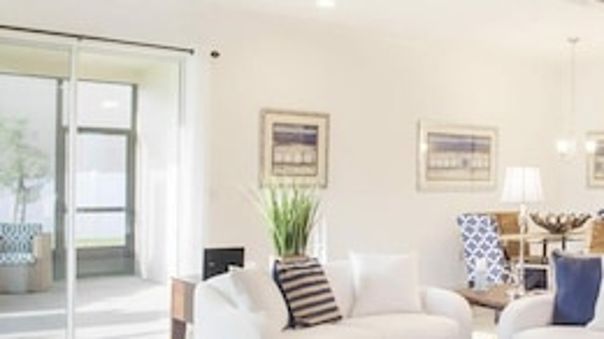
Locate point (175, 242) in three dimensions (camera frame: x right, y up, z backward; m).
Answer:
(-1.03, -0.64, -6.87)

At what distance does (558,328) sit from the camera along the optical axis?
4133 millimetres

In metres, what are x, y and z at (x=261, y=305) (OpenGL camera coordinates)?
(-0.20, -0.71, -4.08)

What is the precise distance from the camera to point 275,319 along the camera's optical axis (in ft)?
13.3

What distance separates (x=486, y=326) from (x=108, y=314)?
3245 mm

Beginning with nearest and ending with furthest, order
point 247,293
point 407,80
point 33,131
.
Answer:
1. point 247,293
2. point 33,131
3. point 407,80

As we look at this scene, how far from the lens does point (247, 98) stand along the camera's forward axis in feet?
23.0

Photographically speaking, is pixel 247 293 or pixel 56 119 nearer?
pixel 247 293

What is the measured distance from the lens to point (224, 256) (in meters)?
5.54

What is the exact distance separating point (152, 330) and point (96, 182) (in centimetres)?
131

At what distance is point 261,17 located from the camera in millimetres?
7128

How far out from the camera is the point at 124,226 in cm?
688

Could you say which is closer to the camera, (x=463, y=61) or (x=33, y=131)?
(x=33, y=131)

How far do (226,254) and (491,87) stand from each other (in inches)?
170

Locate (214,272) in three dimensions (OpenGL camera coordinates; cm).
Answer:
(-57, -72, -546)

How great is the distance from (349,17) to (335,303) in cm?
339

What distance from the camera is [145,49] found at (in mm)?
6631

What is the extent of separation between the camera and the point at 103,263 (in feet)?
22.1

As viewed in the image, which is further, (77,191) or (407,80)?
(407,80)

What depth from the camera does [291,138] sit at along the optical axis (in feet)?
23.6

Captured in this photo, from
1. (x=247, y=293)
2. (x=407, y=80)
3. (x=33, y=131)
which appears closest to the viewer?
(x=247, y=293)

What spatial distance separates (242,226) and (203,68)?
1.35 metres

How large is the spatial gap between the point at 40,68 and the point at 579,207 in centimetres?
585
